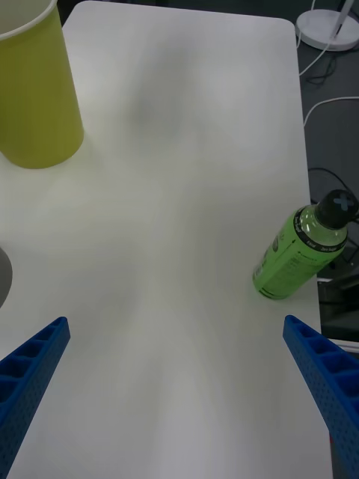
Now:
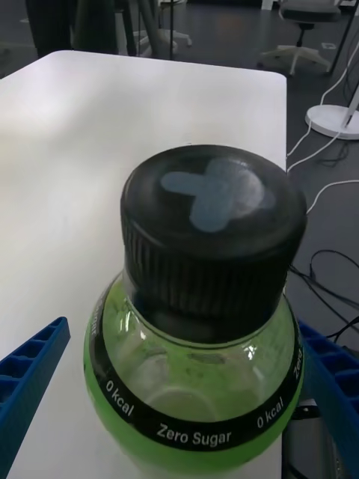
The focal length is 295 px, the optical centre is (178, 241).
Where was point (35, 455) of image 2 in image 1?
[214, 295]
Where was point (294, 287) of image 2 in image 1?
hidden
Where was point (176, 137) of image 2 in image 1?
[221, 102]
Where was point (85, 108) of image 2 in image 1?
[140, 76]
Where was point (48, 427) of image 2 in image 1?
[215, 285]
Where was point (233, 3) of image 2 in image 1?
out of view
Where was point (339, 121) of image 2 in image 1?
[329, 30]
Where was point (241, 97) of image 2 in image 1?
[261, 53]
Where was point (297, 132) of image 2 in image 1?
hidden
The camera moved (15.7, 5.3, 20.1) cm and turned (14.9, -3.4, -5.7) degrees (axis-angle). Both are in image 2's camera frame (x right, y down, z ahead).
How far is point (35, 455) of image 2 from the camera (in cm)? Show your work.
In image 1: (214, 295)
Lens distortion: small
Without the rotation = (214, 295) rotated by (-14.9, 3.4, 5.7) degrees = (226, 386)
Parallax in x = 226 - 35 = 191 px
Pixels from centre = 226 - 178 = 48 px
Depth = (focal length × move right - pixels from centre × move ahead) / parallax = (295 × 15.7 - 48 × 20.1) / 191 = (4631.5 - 964.8) / 191 = 3666.7 / 191 = 19.2 cm
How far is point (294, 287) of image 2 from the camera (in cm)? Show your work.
In image 1: hidden, so can't triangulate
Depth ≈ 117.9 cm
